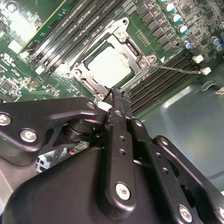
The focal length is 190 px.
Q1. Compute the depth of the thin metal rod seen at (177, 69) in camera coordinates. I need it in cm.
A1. about 23.9 centimetres

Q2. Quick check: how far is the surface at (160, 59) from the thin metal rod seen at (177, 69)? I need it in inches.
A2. about 1.0 inches

